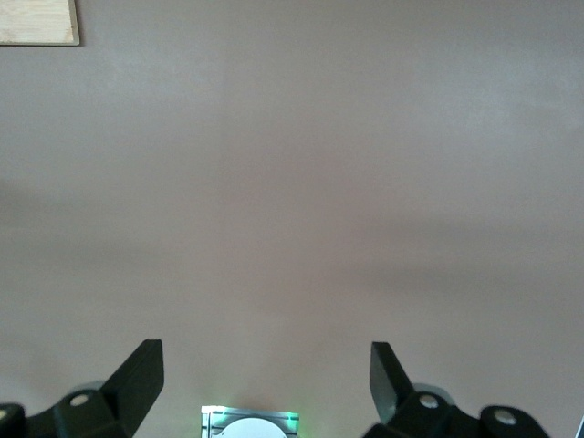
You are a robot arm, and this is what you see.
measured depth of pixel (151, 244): 62 centimetres.
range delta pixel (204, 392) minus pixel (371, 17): 18 centimetres.
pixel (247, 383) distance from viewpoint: 70 centimetres.
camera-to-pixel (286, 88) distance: 55 centimetres.
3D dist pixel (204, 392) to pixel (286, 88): 60 centimetres.
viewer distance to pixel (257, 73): 55 centimetres.
